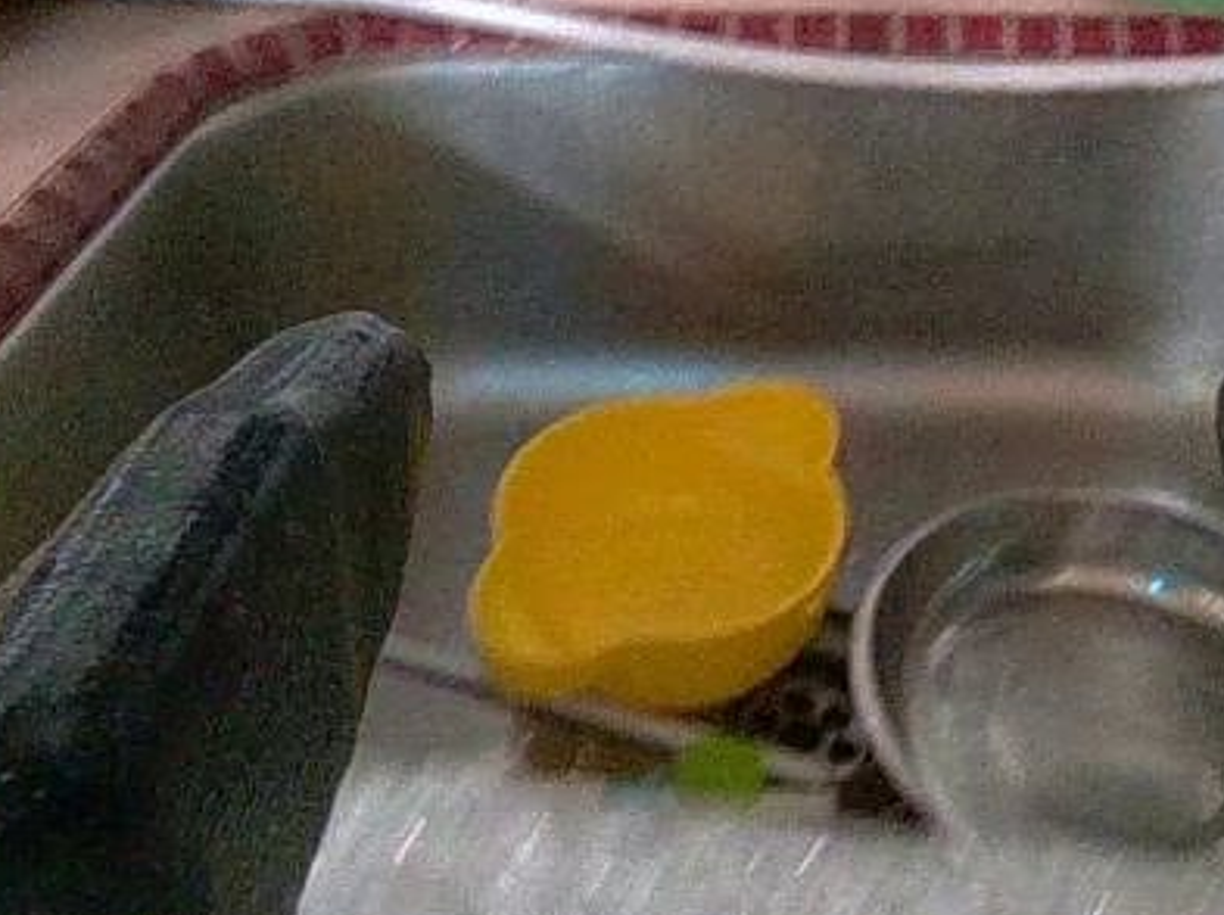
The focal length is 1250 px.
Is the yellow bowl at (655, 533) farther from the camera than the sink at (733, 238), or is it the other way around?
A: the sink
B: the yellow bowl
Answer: A
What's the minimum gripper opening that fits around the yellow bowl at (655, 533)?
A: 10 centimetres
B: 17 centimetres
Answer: A
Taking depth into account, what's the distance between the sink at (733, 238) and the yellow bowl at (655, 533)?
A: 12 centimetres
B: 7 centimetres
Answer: A
